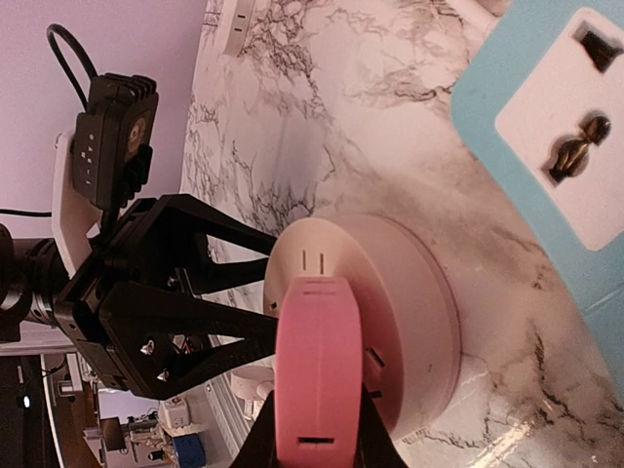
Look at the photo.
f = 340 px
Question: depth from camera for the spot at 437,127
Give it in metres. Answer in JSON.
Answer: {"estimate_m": 0.108}

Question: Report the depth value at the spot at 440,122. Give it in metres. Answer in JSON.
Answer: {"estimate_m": 0.106}

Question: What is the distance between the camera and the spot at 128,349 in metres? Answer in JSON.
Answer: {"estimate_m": 0.122}

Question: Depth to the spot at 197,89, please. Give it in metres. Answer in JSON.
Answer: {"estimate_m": 0.432}

